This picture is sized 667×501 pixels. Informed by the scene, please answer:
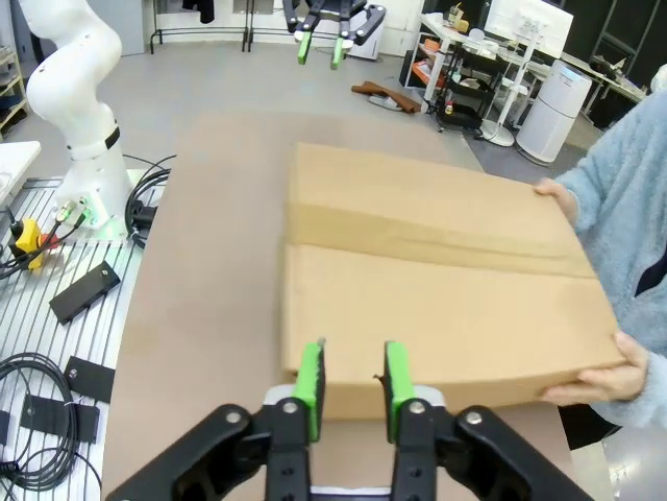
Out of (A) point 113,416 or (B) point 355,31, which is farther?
(B) point 355,31

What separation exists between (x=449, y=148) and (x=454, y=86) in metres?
0.494

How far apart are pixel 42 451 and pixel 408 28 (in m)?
4.434

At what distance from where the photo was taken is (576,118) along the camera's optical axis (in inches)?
157.97

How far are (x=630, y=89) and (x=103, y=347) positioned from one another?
623.9cm

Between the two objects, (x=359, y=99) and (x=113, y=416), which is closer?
(x=113, y=416)

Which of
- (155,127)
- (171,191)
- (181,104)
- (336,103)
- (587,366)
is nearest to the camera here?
(587,366)

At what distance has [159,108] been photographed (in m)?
2.388

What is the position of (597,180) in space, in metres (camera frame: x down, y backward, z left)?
(-0.134, -0.505, -0.446)

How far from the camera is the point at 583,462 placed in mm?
1197

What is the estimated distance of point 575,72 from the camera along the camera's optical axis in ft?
7.134

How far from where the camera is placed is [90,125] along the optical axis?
541 millimetres

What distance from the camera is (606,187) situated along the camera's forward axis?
19.33 inches

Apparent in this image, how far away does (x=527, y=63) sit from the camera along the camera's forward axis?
2.367 m

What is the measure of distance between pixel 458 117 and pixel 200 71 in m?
2.249

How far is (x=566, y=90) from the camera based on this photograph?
2.251m

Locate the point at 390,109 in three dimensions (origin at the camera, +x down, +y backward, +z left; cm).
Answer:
(-123.4, -285.9, -46.8)

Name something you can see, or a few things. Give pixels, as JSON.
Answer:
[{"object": "box", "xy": [438, 271]}]
